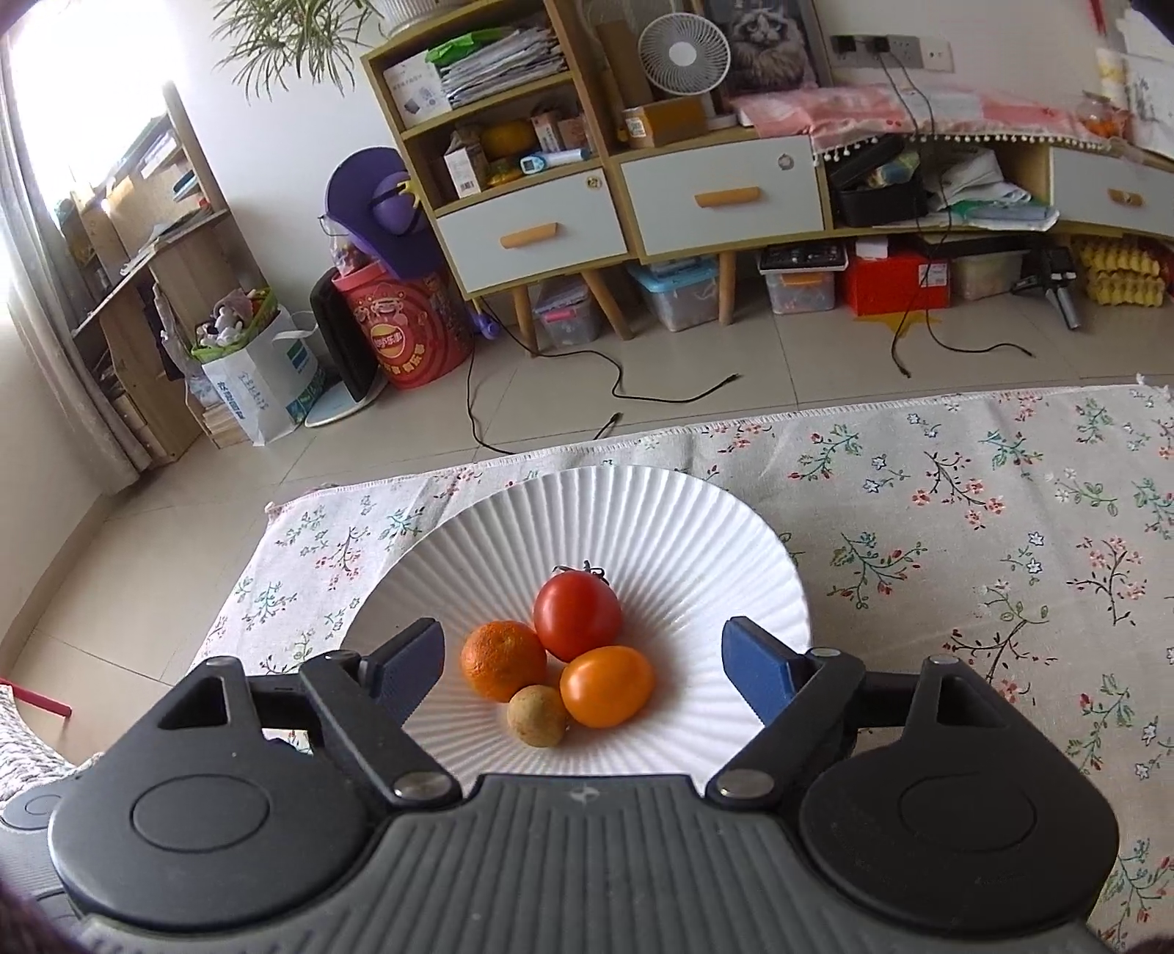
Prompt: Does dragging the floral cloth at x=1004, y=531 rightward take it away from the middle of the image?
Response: Yes

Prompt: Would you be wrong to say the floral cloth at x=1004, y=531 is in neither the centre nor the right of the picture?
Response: Yes

